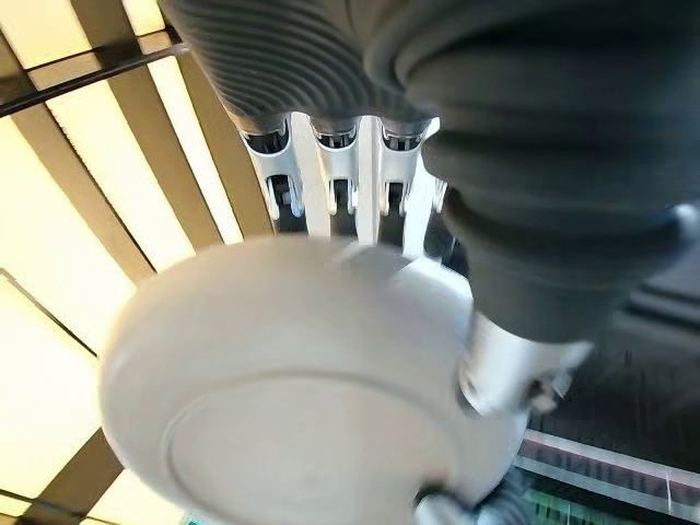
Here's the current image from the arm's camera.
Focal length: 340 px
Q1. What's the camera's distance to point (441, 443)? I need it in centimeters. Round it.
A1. 13 cm

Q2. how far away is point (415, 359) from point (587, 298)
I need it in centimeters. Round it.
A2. 6 cm

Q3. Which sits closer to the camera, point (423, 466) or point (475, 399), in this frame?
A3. Point (475, 399)

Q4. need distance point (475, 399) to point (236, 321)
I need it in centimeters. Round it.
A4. 8 cm

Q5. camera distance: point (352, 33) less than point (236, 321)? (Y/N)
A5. Y

